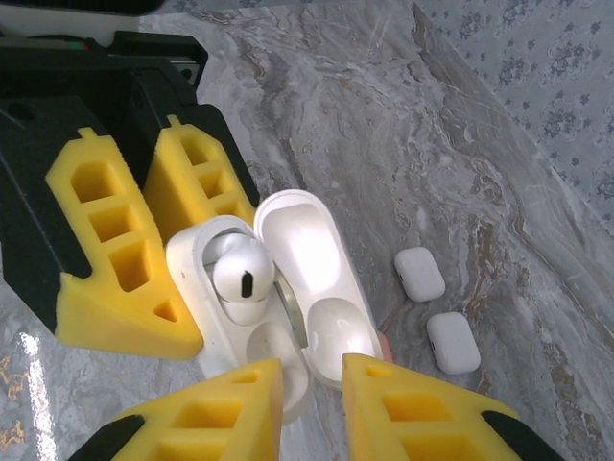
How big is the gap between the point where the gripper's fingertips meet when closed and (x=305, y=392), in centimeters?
1.0

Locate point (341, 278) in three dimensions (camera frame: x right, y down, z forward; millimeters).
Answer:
(9, 13, 103)

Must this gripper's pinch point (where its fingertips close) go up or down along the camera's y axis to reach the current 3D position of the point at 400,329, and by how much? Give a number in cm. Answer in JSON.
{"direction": "down", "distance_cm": 6.7}

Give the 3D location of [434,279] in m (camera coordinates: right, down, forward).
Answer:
(0.133, 0.052, 0.398)

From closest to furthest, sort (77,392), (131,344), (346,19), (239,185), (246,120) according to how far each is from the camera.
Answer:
(131,344) → (239,185) → (77,392) → (246,120) → (346,19)

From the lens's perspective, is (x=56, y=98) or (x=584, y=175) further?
(x=584, y=175)

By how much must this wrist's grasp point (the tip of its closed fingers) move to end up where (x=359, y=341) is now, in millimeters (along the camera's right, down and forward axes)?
(13, -4, 12)

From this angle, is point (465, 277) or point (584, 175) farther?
point (584, 175)

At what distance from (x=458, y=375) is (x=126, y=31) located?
0.387 metres

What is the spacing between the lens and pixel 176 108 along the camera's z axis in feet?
0.387

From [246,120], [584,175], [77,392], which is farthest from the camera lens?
[584,175]

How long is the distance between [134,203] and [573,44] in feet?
2.032

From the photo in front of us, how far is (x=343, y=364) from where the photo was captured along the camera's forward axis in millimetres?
88

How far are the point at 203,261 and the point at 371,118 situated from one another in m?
0.474

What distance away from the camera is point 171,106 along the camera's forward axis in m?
0.117

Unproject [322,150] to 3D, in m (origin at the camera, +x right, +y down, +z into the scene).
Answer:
(0.018, -0.102, 0.480)

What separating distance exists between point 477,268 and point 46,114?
44.0 centimetres

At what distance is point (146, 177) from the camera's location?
0.402 feet

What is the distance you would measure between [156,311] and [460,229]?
1.408 feet

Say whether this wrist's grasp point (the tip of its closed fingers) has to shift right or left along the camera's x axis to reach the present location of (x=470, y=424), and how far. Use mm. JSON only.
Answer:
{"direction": "right", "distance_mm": 25}

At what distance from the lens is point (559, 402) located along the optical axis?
37.7 centimetres

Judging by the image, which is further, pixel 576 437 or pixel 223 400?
pixel 576 437

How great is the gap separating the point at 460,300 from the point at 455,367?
8.1 cm

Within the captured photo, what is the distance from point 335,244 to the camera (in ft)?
0.335

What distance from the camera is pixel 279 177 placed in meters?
0.448

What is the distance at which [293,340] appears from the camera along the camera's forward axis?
0.344 feet

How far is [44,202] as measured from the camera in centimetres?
8.3
